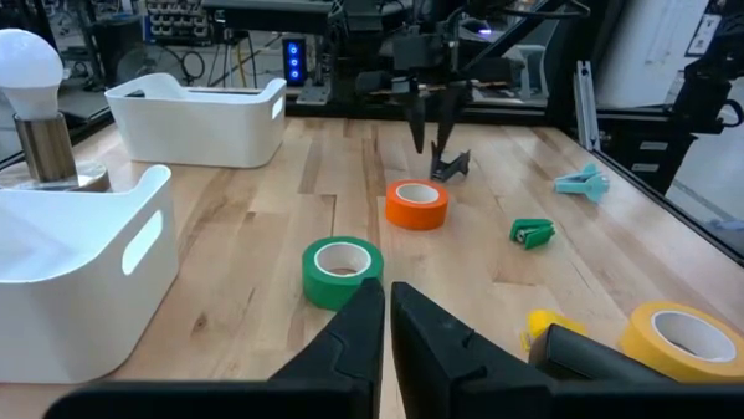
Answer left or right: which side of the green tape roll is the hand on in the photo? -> right
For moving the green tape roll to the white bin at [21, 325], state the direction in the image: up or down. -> down
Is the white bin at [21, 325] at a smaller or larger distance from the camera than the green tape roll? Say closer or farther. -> closer
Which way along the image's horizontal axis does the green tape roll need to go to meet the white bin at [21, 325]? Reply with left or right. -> left
